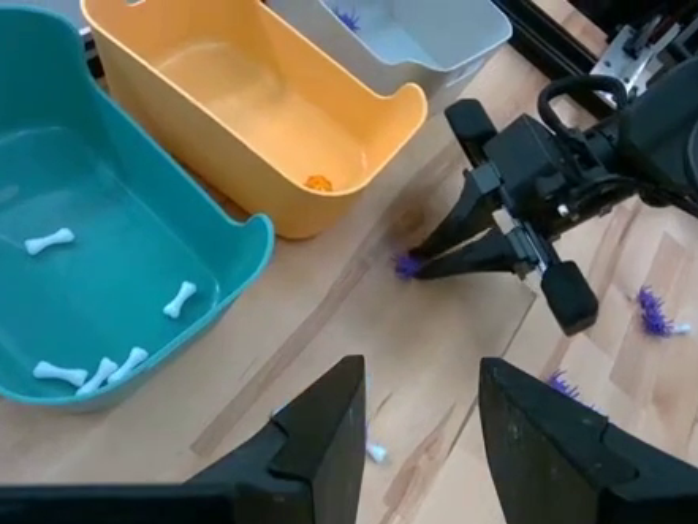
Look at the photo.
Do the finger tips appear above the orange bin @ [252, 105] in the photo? no
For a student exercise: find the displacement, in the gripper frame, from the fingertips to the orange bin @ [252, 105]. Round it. 4 inches left, 2 inches up, 13 inches forward
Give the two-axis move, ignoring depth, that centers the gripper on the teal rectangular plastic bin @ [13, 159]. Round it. 9 inches left, 1 inch up
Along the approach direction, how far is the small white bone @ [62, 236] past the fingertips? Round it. 8 inches
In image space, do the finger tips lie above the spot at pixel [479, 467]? yes
